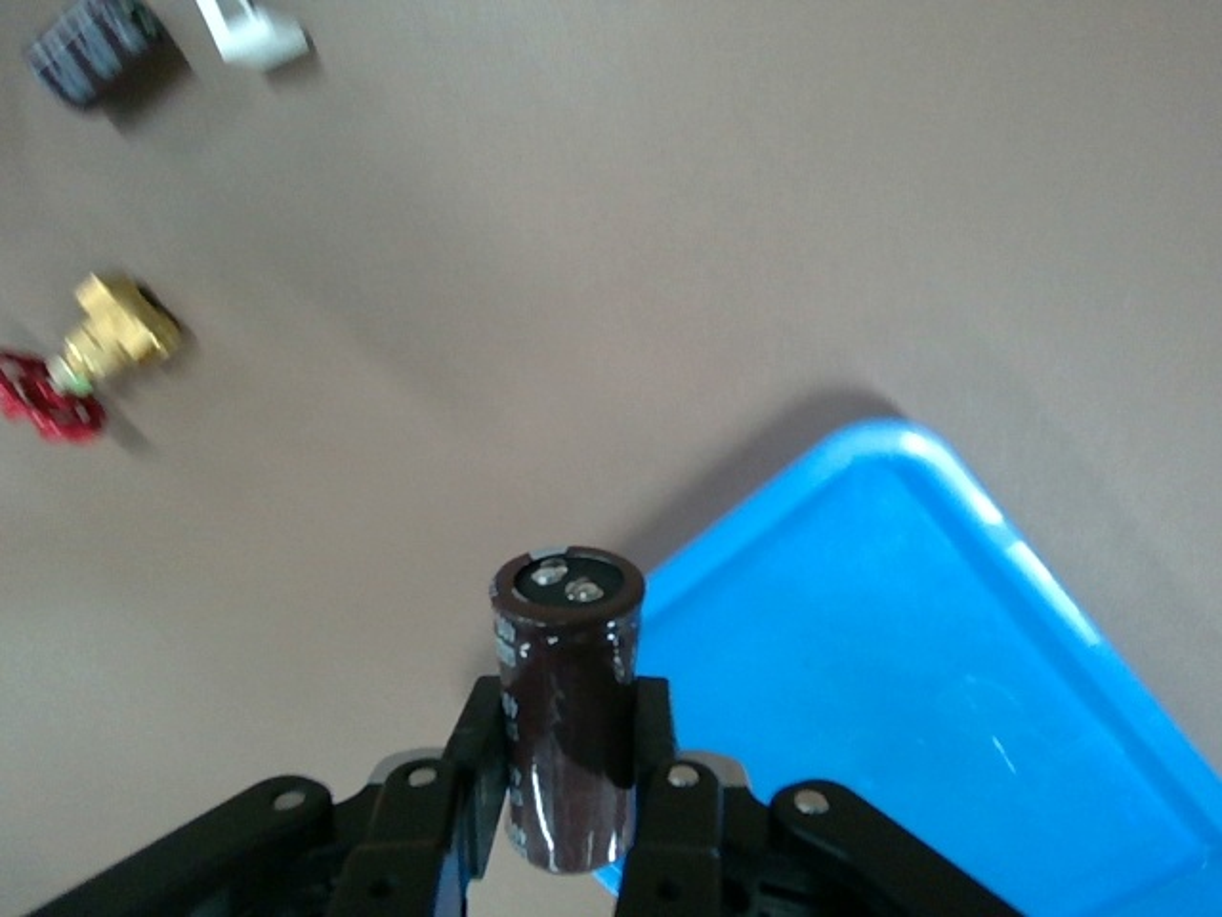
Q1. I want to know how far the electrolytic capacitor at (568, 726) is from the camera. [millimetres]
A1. 136

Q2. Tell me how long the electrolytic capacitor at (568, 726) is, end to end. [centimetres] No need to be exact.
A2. 6

